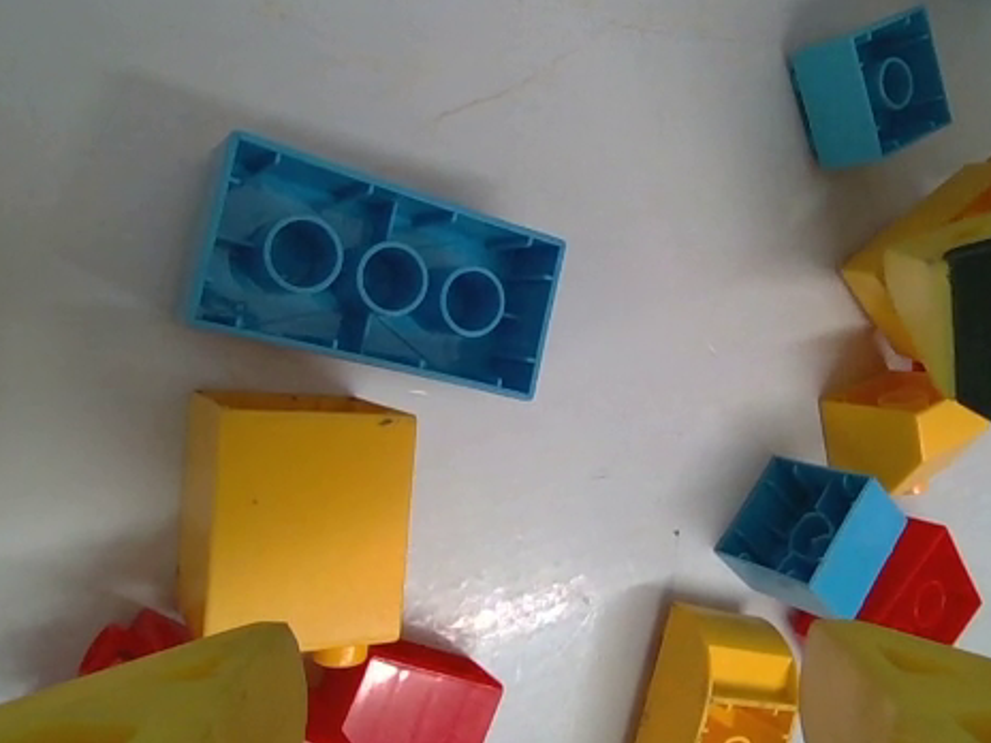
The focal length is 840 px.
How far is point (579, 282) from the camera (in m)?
0.19
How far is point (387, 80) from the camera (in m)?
0.17
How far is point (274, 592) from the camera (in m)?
0.13
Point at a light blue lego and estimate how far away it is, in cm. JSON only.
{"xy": [870, 86], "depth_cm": 21.2}
